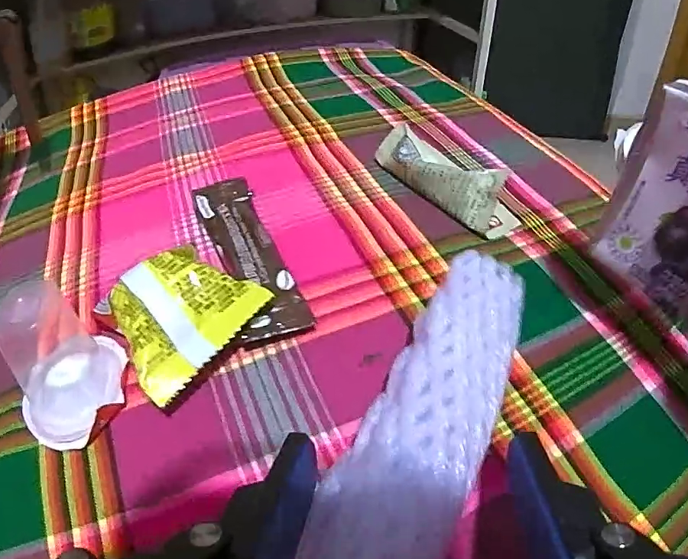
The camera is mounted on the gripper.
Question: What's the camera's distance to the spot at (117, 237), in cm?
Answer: ~20.8 centimetres.

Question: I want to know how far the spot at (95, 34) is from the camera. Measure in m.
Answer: ~0.858 metres.

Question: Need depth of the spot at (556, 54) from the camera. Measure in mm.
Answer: ~1196 millimetres.

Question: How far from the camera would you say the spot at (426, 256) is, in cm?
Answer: ~19.2 centimetres.

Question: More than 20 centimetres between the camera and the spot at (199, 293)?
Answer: No.

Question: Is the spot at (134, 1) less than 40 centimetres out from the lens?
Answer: No.

